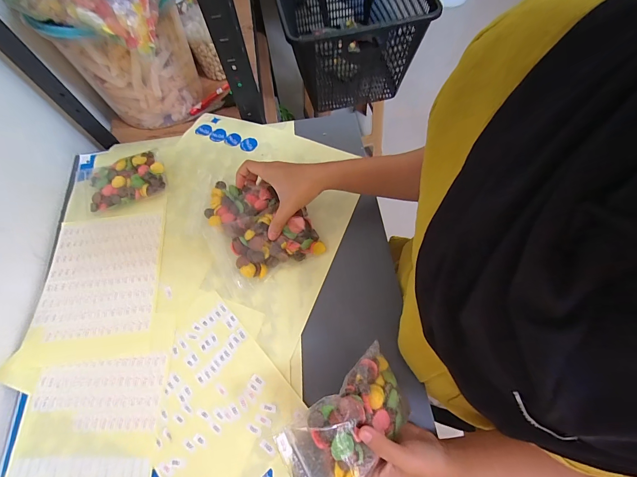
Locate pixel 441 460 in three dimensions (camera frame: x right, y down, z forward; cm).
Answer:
(11.7, 21.1, 27.6)

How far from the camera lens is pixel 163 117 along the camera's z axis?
56.9 centimetres

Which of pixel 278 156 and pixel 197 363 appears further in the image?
pixel 278 156

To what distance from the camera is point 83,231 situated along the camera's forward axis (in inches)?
17.56

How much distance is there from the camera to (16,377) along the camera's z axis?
0.358 meters

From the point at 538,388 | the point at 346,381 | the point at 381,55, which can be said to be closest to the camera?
the point at 538,388

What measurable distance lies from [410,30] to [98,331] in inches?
39.02

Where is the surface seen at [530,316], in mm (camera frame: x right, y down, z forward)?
(123, 46, 169)

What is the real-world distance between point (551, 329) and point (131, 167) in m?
0.539

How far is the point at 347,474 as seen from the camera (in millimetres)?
260

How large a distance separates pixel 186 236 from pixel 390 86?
904 millimetres

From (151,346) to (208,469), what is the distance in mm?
158

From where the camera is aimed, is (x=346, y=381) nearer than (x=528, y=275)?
No

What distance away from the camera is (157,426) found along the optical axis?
0.339 meters

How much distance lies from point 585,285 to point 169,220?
1.517ft

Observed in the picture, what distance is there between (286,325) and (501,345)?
0.818 feet

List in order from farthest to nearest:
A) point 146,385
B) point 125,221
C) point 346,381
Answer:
point 125,221 → point 146,385 → point 346,381

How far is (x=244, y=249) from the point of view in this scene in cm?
38.1

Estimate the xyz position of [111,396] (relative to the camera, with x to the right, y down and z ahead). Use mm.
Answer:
(-251, 192, 353)

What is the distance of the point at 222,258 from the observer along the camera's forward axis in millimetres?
406

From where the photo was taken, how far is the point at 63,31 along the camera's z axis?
39.6 centimetres

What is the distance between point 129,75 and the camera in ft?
1.557

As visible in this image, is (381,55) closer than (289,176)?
No
